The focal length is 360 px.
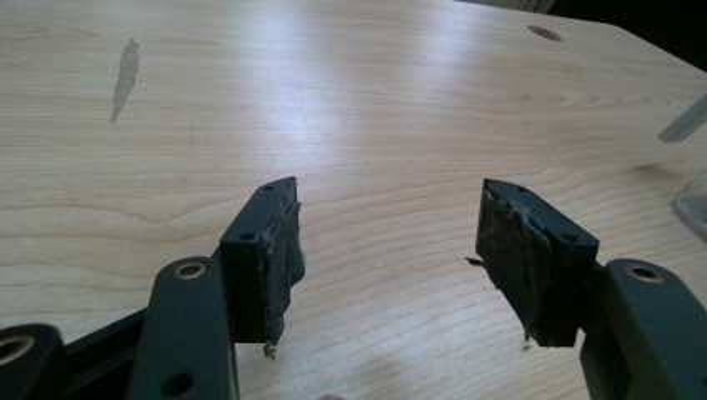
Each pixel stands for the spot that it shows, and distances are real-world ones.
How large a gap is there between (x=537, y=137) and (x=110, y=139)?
0.856ft

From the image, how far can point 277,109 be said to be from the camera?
209 millimetres

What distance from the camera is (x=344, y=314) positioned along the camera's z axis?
0.423 feet

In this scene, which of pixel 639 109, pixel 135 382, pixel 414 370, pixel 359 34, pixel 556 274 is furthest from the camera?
pixel 639 109

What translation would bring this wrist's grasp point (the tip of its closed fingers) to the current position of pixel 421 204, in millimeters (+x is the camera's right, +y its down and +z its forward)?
(23, 0, 68)

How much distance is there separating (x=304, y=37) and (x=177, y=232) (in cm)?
20.9

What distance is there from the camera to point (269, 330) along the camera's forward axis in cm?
7.5

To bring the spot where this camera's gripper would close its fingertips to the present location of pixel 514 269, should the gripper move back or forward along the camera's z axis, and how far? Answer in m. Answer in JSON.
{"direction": "back", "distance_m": 0.027}

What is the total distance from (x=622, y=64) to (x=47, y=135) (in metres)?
0.584

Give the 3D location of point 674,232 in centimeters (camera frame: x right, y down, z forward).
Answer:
(19.1, 1.9, 21.4)

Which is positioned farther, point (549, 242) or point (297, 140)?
point (297, 140)

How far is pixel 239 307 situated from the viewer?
72mm

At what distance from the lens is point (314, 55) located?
269 millimetres

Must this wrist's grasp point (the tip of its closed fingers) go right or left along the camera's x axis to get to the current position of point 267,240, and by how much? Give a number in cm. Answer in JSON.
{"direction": "left", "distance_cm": 2.7}

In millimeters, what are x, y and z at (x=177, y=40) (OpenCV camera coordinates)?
(-117, -106, 238)

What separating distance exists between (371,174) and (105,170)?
4.65 inches

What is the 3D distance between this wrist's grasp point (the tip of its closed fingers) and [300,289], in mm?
47

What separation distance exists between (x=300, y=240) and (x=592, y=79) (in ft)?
1.295

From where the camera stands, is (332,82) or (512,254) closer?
(512,254)

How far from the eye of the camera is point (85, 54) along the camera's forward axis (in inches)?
8.04

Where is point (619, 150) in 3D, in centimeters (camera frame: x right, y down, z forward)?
(20.4, -3.8, 27.6)

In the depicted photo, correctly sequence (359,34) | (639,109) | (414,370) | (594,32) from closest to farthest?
(414,370) → (359,34) → (639,109) → (594,32)

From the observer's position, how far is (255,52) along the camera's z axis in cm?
25.3

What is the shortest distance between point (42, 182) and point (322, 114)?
0.443 ft

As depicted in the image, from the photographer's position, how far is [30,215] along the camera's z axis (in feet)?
0.417

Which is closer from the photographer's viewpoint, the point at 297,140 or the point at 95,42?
the point at 297,140

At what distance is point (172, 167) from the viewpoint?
0.159 metres
